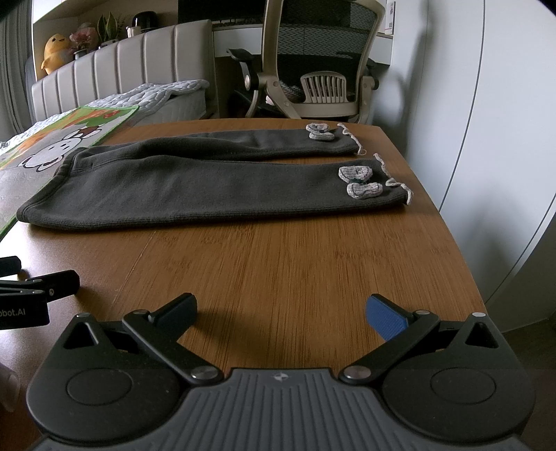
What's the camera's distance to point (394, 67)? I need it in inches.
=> It's about 40.0 inches away.
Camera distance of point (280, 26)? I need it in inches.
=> Close to 24.8 inches.
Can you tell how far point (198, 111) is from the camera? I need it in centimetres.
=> About 105.9 centimetres from the camera.
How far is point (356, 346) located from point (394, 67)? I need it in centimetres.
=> Straight line: 138.5 centimetres.
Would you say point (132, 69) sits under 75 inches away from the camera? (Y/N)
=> Y.
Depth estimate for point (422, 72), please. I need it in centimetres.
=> Estimated at 76.0 centimetres.
